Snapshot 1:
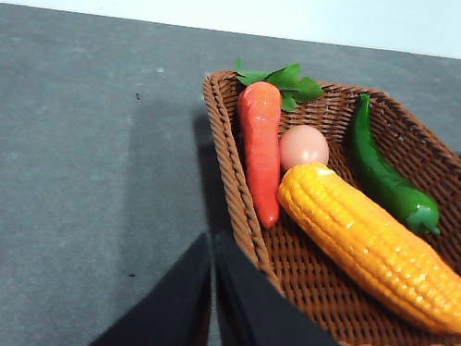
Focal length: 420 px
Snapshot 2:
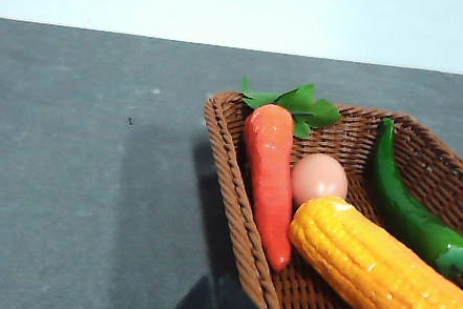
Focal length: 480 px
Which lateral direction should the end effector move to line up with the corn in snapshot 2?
right
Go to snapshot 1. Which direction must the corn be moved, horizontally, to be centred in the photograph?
left
